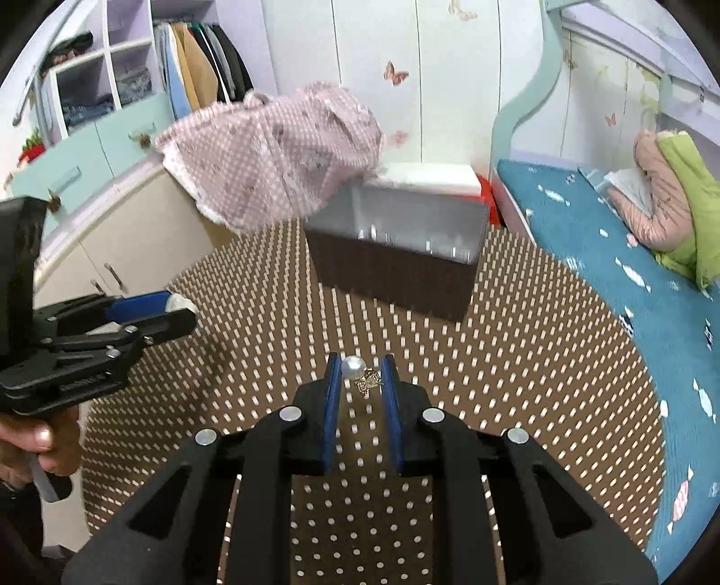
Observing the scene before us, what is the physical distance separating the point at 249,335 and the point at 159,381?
0.10 meters

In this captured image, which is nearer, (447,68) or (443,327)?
(443,327)

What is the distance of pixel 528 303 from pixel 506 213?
1.04 meters

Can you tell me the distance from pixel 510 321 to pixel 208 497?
0.785 feet

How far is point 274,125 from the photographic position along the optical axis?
678mm

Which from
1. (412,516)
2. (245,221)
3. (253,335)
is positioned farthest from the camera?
(245,221)

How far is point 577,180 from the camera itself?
102.7 cm

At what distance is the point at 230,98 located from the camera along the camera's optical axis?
961 millimetres

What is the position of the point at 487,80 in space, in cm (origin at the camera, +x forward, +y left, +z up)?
(94.3, -61.5, 102.6)

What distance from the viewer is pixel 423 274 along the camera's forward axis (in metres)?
0.20

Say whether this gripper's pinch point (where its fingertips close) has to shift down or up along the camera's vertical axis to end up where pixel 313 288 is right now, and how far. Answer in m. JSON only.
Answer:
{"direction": "up", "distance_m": 0.041}

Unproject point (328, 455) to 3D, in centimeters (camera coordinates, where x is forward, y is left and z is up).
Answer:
(6.5, 0.8, -4.4)

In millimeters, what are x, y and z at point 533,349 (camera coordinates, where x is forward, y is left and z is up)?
(189, -140, -46)

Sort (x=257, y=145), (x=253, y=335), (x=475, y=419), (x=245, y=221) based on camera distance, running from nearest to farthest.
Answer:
(x=475, y=419), (x=253, y=335), (x=257, y=145), (x=245, y=221)

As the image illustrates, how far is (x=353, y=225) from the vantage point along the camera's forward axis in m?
0.21

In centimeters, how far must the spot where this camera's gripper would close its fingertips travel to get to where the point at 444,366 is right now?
9.0

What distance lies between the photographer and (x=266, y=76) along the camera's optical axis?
3.452 ft

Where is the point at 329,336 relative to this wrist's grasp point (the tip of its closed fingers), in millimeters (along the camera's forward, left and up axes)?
(96, 26, 0)

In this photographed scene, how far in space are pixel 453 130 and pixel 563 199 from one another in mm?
646

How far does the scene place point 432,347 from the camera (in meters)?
0.21

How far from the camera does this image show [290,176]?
0.77 meters

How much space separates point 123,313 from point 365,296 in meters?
0.21

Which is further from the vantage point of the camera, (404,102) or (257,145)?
(404,102)

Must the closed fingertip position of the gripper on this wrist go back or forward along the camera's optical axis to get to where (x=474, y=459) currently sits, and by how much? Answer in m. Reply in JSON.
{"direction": "back", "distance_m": 0.074}

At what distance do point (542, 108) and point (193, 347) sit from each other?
1.62 metres

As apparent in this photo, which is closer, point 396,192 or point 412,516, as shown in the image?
point 412,516

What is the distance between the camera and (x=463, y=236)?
19.2cm
